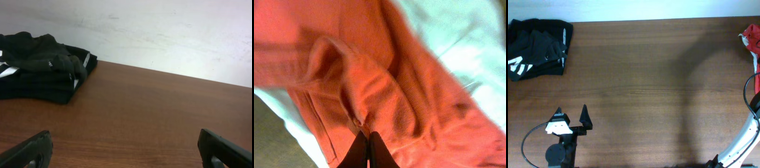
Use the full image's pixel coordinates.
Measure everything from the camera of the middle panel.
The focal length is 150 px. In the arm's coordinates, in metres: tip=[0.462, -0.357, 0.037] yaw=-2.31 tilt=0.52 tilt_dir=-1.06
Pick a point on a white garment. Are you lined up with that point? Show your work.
White garment: at (472, 51)
Where the gripper would land: (362, 130)
Gap right in the image ≈ 0.099 m
Gap up in the image ≈ 0.066 m
Image right, in the arm's axes = (cos(yaw), sin(yaw)) = (cos(-2.31), sin(-2.31)) = (-0.674, -0.739)
Image up, in the arm's axes = (-sin(yaw), cos(yaw)) = (0.739, -0.674)
Move = gap right * image right + gap up * image up = 0.099 * (-0.674, -0.739) + 0.066 * (0.739, -0.674) = (-0.018, -0.118) m
Target = tip + move = (0.462, -0.357) + (-0.018, -0.118) = (0.444, -0.475) m
Length of the move = sqrt((-0.018)^2 + (-0.118)^2) = 0.119 m
Lined up (within 0.02 m)? 0.119 >= 0.02, so no
